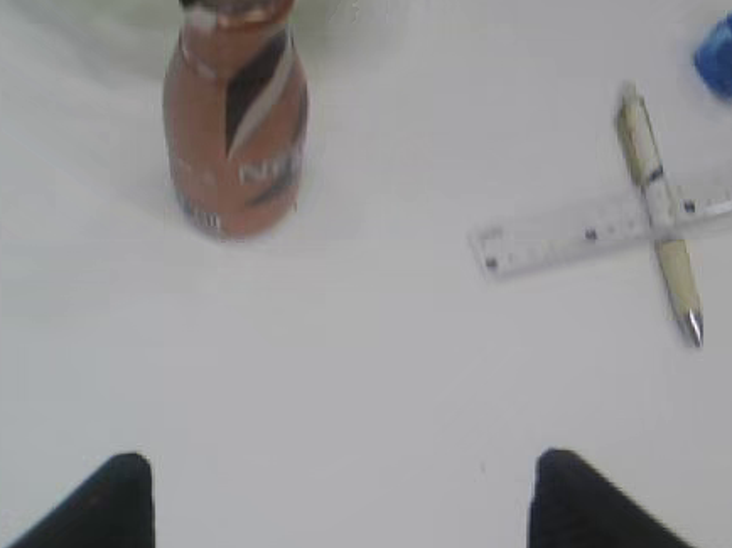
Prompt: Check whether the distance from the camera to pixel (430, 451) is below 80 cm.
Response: yes

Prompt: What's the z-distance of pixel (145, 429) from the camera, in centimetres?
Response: 33.8

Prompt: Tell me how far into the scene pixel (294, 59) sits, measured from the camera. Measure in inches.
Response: 11.9

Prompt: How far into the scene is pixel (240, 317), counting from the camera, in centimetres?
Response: 36.4

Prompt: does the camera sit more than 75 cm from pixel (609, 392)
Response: no

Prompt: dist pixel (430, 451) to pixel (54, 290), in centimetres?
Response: 17.7

